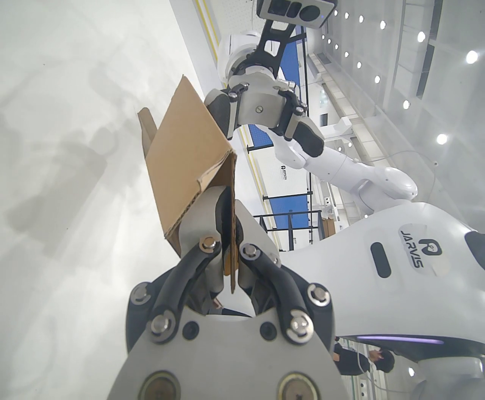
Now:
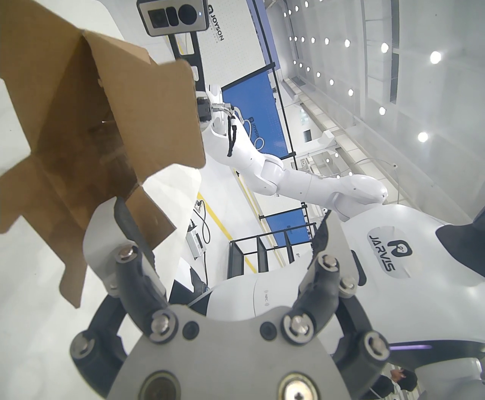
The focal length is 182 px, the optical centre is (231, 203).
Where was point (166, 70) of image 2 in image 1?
moved
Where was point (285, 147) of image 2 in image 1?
hidden
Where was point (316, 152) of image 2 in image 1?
[330, 139]
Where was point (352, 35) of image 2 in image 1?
[389, 17]
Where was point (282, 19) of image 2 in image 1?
out of view
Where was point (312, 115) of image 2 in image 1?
[332, 98]
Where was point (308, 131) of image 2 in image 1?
[325, 115]
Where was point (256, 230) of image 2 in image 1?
[258, 210]
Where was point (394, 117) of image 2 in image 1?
[416, 113]
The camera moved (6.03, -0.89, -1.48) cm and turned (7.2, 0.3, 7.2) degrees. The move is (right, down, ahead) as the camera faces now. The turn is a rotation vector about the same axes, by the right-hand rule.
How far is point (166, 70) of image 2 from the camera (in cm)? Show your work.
In image 1: it moved, so can't triangulate
Depth ≈ 6.8 cm
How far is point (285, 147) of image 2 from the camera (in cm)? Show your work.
In image 1: hidden, so can't triangulate
Depth ≈ 312.1 cm
